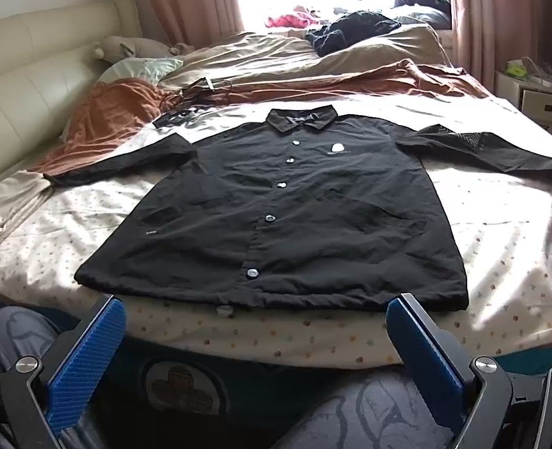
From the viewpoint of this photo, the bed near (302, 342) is 0.299 m away.
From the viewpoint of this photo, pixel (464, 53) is 1.341 m away.
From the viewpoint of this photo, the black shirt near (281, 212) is 0.438 m away.
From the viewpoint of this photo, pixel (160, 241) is 0.403 m away.
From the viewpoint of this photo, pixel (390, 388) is 0.242 m away.
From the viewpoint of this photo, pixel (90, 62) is 1.242 m away.
